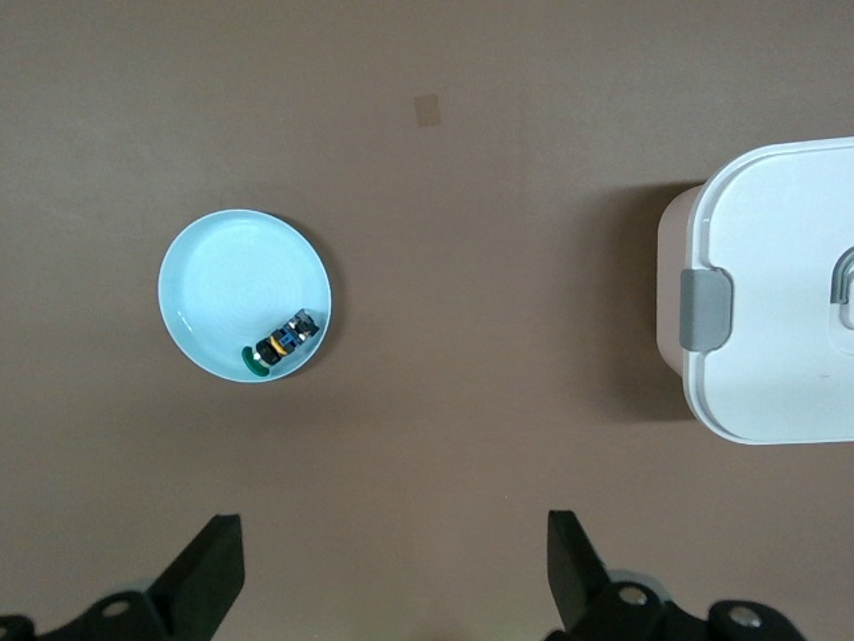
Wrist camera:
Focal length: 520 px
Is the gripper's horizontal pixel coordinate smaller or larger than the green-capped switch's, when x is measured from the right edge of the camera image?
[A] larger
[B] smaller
B
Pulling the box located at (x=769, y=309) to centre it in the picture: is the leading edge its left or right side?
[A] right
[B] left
B
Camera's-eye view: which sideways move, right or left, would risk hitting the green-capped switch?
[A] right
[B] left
B
